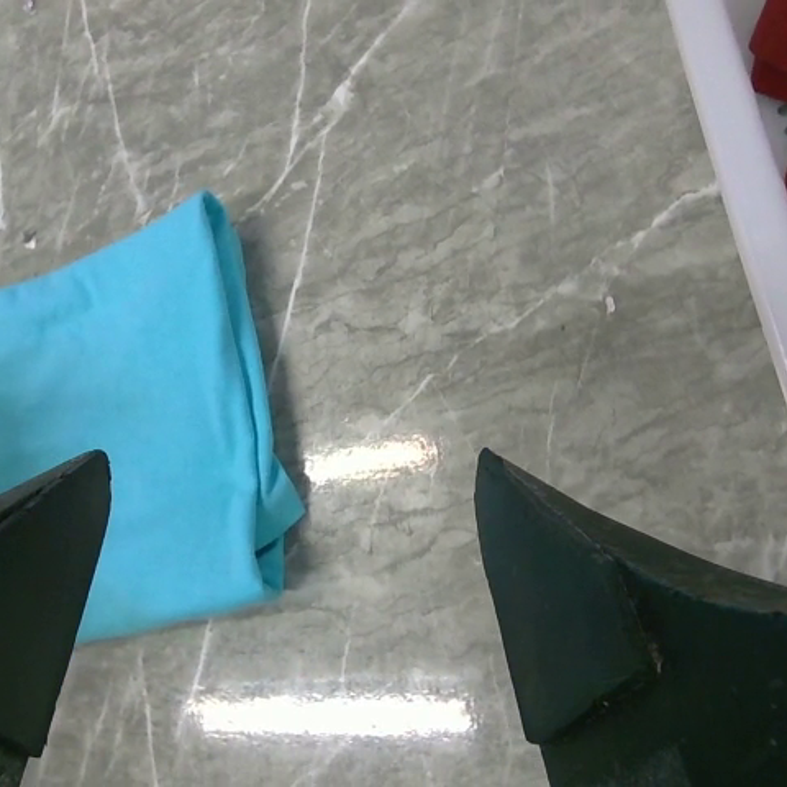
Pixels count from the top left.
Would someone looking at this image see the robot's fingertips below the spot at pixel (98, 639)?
No
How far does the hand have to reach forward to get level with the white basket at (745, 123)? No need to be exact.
88 mm
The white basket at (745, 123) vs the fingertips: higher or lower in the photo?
Higher
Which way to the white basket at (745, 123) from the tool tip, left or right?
Right
